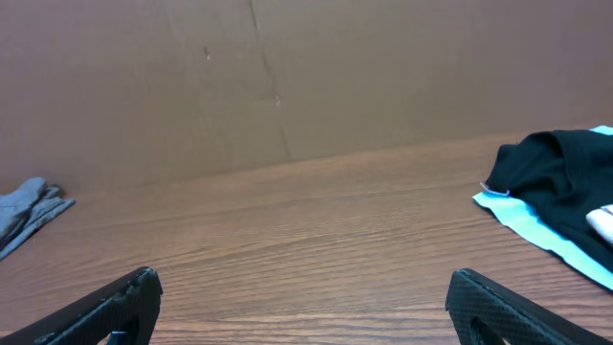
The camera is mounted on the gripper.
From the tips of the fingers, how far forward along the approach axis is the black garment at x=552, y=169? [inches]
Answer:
10.5 inches
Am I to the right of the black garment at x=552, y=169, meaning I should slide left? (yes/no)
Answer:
no
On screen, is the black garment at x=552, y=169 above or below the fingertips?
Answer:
above
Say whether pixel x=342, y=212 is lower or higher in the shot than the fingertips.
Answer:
higher
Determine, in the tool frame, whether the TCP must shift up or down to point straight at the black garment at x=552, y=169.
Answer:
down
